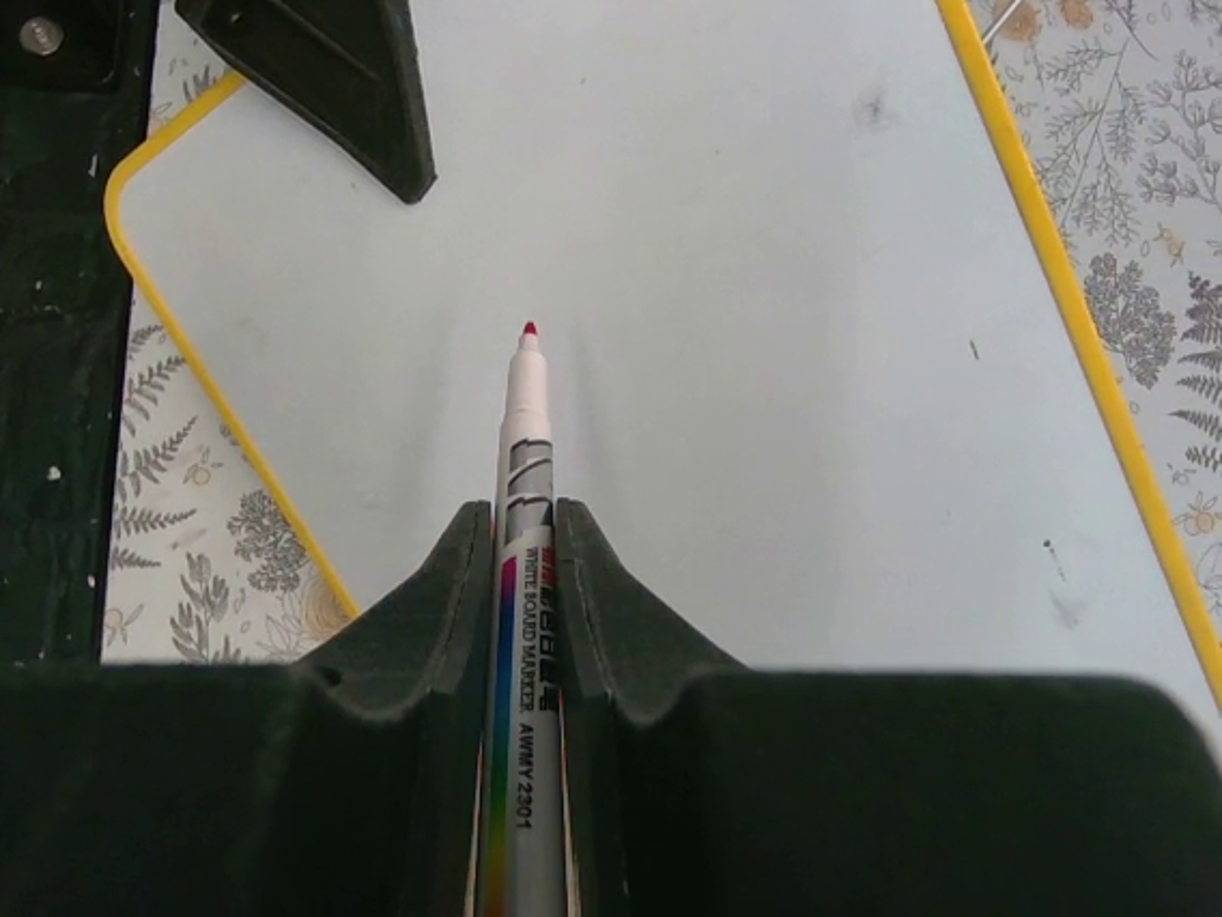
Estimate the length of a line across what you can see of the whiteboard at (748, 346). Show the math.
Physical size: about 25.8 cm
Opposite edges: (299, 524), (1051, 227)
Apparent size = sqrt((1051 - 299)^2 + (524 - 227)^2) = 809 px
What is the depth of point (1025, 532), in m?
0.234
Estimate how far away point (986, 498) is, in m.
0.234
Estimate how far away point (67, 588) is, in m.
0.378
